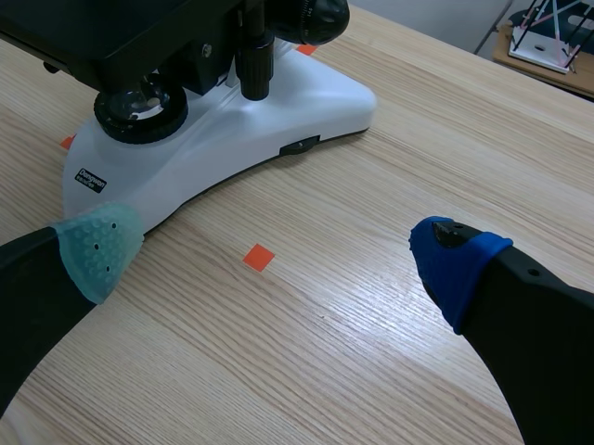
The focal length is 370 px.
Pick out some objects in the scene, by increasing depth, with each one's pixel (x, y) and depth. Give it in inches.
1. orange square sticker: [259, 257], 11.8 in
2. orange square sticker: [306, 49], 17.3 in

